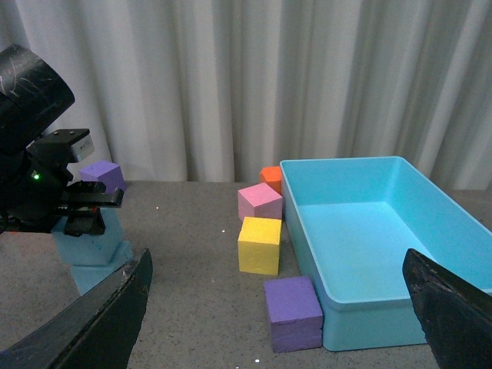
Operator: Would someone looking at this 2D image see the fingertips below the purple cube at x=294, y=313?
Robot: No.
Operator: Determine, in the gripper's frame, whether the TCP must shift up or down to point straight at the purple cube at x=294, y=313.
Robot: Move down.
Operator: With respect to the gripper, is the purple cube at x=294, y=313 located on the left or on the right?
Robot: The purple cube at x=294, y=313? right.
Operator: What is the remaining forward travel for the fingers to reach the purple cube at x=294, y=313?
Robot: The purple cube at x=294, y=313 is 14.7cm ahead.
